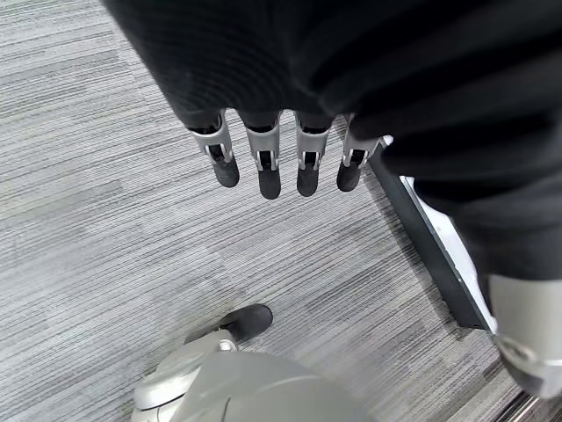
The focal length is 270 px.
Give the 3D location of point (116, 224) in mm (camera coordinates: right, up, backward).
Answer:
(-321, 4, -519)

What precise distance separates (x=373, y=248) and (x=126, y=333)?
20.41 inches

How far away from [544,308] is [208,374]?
0.277 metres

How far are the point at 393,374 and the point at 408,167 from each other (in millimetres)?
628

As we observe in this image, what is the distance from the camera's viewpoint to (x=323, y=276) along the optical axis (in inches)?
22.99

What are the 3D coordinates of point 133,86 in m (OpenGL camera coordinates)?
(-0.322, 0.293, -0.578)

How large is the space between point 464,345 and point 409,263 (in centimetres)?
22.2

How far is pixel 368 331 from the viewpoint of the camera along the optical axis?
581mm

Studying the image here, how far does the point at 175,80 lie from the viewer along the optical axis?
7.2 centimetres

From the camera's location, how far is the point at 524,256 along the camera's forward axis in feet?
0.232

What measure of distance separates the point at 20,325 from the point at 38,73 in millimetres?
480

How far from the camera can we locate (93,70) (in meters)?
0.566

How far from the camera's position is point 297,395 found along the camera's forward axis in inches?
8.12

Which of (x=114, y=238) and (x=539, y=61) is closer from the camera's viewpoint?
(x=539, y=61)

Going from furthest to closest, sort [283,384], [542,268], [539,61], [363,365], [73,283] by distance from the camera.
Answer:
[363,365]
[73,283]
[283,384]
[542,268]
[539,61]

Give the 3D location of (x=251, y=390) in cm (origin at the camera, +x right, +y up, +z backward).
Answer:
(-2.9, -13.2, -22.2)

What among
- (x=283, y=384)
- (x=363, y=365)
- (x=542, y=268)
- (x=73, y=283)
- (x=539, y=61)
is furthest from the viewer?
(x=363, y=365)

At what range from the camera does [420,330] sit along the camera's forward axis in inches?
24.02

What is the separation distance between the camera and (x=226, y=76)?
7.0 centimetres

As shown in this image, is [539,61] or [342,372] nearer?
[539,61]

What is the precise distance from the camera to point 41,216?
495mm

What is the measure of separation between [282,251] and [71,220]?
1.298 ft

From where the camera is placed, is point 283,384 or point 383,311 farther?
point 383,311
